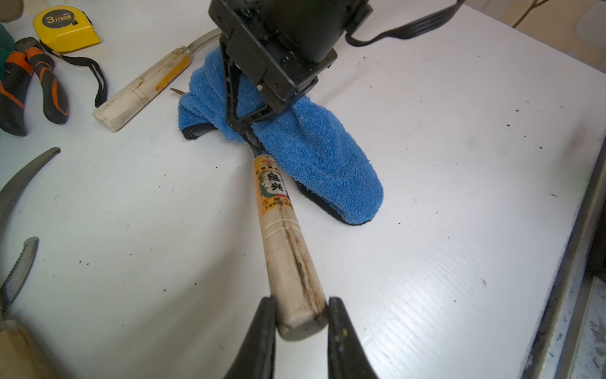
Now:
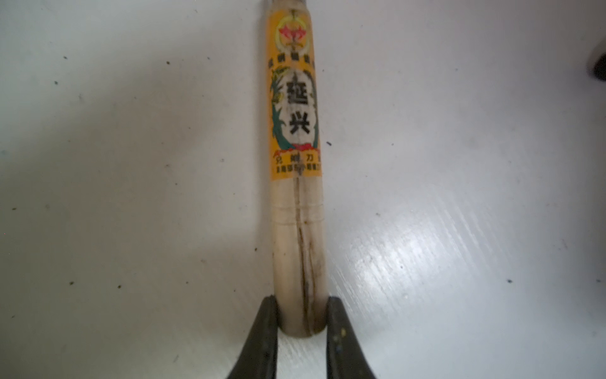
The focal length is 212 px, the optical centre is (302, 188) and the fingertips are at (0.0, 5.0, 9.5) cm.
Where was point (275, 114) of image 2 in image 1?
[262, 186]
